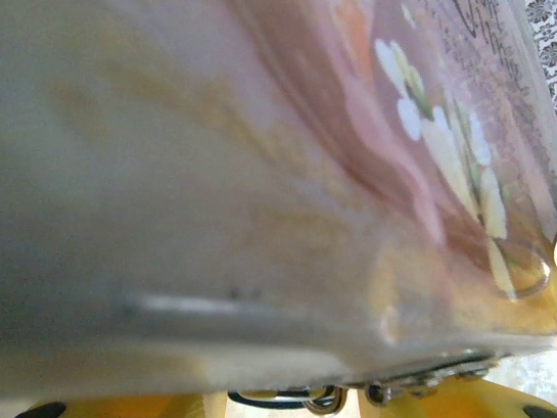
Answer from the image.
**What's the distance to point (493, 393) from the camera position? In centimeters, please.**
6.6 centimeters

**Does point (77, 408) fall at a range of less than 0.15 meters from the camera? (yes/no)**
yes

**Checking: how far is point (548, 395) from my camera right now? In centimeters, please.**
34.5 centimeters

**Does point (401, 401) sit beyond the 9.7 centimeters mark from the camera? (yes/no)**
no

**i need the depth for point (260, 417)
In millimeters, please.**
121 millimeters

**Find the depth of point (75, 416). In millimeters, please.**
61 millimeters

